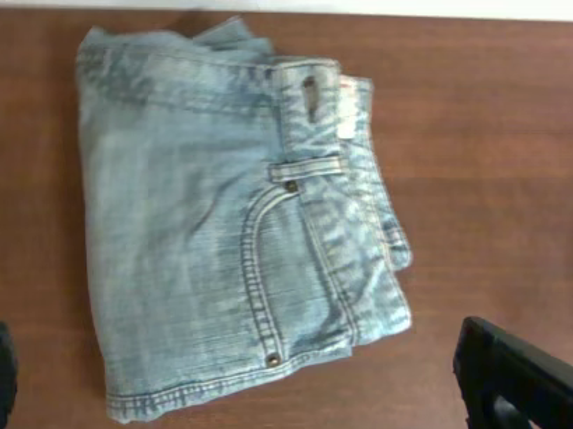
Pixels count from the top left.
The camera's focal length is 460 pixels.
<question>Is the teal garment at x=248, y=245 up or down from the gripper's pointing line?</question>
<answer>down</answer>
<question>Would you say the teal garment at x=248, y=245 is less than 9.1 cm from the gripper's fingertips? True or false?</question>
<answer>false</answer>
